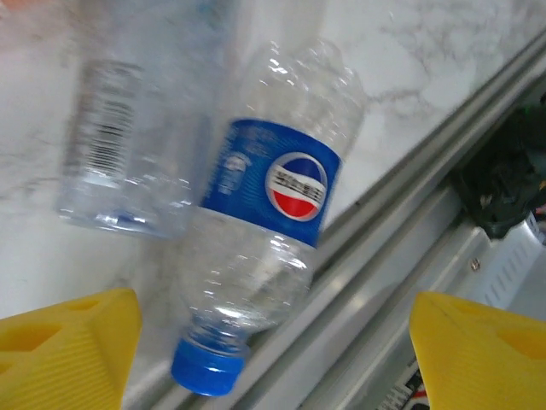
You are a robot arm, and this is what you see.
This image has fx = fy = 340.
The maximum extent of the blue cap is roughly 1.1 inches.
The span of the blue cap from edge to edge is 0.7 inches.
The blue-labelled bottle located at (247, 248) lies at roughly 5.1 inches from the camera.
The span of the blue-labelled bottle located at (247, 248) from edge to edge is 1.9 inches.
